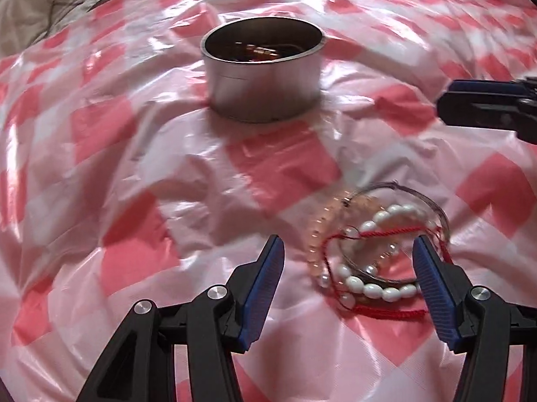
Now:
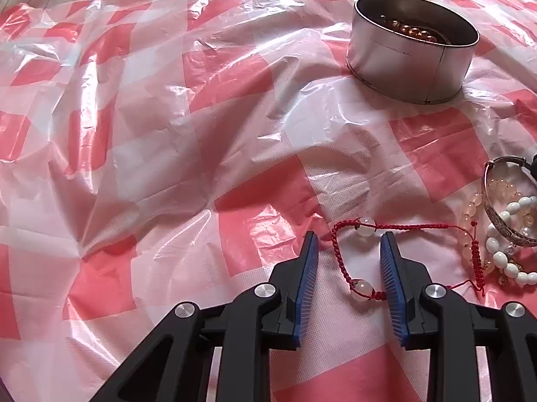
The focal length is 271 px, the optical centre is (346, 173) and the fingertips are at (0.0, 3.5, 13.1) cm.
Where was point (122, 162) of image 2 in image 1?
[34, 214]
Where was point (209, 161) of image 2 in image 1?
[93, 204]
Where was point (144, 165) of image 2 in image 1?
[48, 214]
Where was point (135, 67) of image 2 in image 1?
[42, 127]
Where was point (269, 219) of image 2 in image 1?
[135, 248]
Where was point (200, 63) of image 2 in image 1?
[84, 119]
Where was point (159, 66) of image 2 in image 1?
[56, 125]
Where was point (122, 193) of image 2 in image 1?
[37, 240]
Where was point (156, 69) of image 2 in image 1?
[54, 128]
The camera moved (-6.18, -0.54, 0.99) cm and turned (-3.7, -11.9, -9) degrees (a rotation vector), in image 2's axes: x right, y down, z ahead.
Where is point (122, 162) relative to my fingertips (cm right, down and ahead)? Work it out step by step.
In image 1: (34, 214)
Lens distortion: too large to triangulate
Estimated depth ~ 11.8 cm
Right of the camera ~ -13.2 cm
Down from the camera ~ -0.6 cm
Offset = (right, down, depth) - fingertips = (-13.2, -0.6, 11.8) - (0.0, 3.5, 13.1) = (-13.2, -4.1, -1.3) cm
Between the fingers? no
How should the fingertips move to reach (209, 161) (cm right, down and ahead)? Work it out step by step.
In image 1: (93, 204)
Lens distortion: too large to triangulate
Estimated depth ~ 13.9 cm
Right of the camera ~ -7.7 cm
Down from the camera ~ -0.7 cm
Offset = (right, down, depth) - fingertips = (-7.7, -0.7, 13.9) - (0.0, 3.5, 13.1) = (-7.7, -4.2, 0.8) cm
Between the fingers? no
